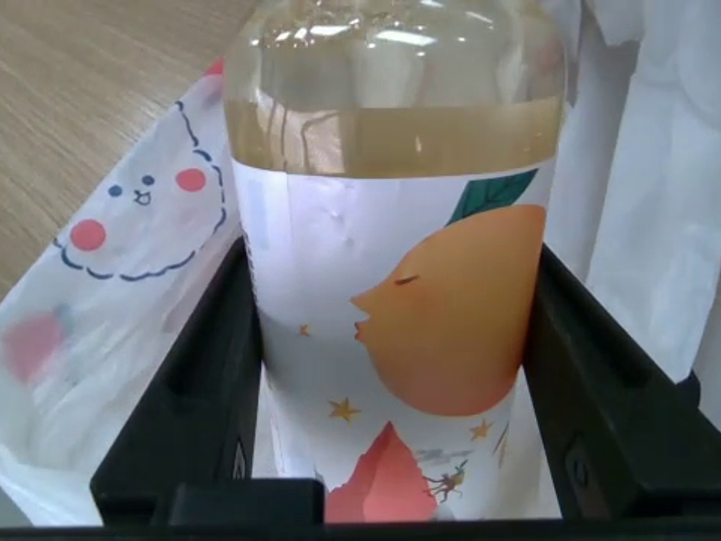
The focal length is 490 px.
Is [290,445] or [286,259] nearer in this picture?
[286,259]

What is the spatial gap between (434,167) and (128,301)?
14.9cm

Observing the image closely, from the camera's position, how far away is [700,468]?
6.7 cm

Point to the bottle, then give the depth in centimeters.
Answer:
[386,301], 8.4 centimeters

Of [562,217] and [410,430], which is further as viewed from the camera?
[562,217]

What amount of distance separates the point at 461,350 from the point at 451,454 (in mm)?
28

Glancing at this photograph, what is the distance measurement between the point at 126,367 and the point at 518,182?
0.541 ft

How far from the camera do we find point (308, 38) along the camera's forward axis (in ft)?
0.241

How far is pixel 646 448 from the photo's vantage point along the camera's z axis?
7.0 cm

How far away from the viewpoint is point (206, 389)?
0.265 ft

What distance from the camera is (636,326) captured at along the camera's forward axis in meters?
0.162

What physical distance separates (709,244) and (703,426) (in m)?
0.122

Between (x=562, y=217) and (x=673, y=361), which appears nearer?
(x=673, y=361)

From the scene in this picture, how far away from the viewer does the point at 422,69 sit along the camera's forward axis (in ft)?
0.237

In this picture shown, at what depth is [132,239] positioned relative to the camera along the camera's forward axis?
17.9 centimetres

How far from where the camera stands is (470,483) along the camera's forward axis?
11.2 cm

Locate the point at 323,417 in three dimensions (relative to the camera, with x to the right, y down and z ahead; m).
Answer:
(-0.008, 0.029, 0.099)

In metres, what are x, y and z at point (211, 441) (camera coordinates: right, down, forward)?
(-0.022, 0.025, 0.070)
